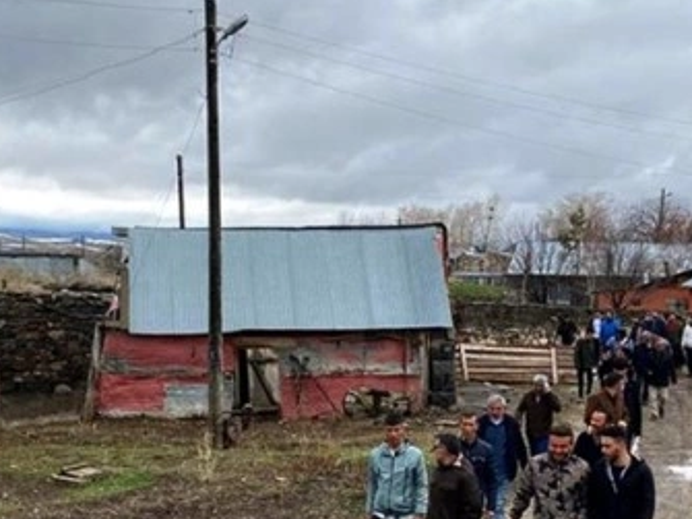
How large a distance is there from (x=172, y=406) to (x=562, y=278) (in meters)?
37.1

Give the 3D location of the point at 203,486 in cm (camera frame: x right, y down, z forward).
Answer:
(-204, 328, 1798)

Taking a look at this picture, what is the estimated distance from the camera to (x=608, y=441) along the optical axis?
8.97m

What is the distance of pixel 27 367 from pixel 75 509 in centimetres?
2323

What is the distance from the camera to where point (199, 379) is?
2791cm

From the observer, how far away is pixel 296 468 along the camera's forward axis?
763 inches

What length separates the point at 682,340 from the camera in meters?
33.7

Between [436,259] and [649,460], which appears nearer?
[649,460]

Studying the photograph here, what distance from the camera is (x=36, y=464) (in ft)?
69.8

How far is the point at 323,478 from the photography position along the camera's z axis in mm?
18235

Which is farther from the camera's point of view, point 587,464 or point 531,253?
point 531,253

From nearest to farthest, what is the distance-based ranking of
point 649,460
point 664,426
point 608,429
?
1. point 608,429
2. point 649,460
3. point 664,426

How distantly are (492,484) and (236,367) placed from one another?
55.8 feet

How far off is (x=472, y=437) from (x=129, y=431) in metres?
16.2

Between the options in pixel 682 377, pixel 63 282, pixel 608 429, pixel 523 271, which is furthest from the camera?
pixel 523 271

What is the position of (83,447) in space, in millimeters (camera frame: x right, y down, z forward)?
(-4791, 3479, 23296)

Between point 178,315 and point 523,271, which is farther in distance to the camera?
point 523,271

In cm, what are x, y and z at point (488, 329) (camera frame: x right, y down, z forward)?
(527, 260, 4525)

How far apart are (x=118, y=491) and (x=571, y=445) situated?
10334mm

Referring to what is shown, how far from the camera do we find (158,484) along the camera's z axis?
1845 cm

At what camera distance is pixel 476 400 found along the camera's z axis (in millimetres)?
29141

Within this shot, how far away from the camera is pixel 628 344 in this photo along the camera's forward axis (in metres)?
24.7

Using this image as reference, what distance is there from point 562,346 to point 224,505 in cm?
2053
